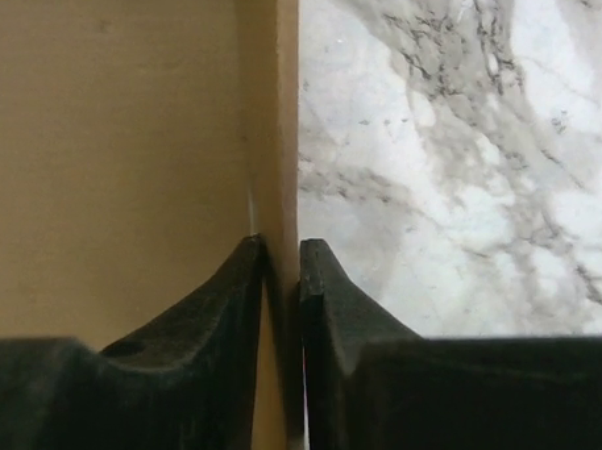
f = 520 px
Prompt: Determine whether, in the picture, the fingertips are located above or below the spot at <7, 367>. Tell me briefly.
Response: In the picture, the fingertips are above the spot at <7, 367>.

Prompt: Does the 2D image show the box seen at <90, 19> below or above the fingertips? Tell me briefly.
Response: In the 2D image, the box seen at <90, 19> is above the fingertips.

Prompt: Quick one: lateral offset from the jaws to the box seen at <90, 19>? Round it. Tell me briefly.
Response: Taken left-right from the claw, the box seen at <90, 19> is located 0.05 m left.

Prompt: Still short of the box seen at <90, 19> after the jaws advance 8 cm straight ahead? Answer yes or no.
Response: no

